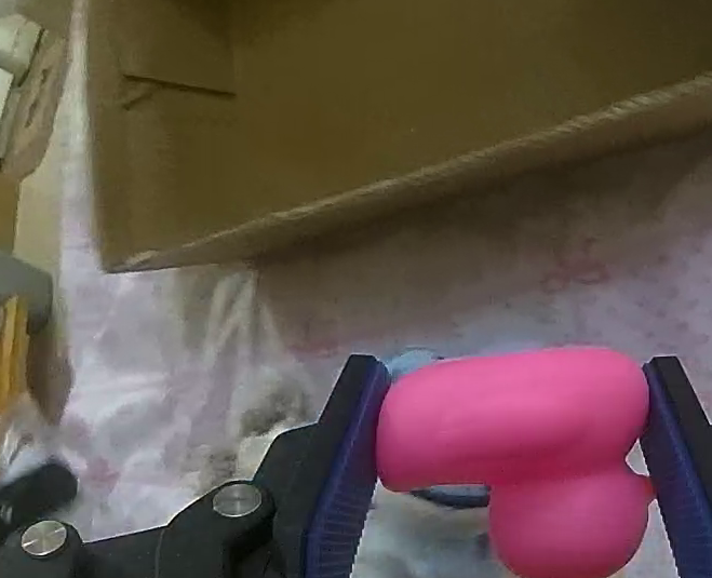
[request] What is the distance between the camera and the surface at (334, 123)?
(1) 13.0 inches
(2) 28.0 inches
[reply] (1)
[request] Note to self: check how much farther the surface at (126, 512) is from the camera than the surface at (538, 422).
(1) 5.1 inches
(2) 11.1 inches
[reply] (2)
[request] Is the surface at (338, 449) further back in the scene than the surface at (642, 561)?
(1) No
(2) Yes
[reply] (1)
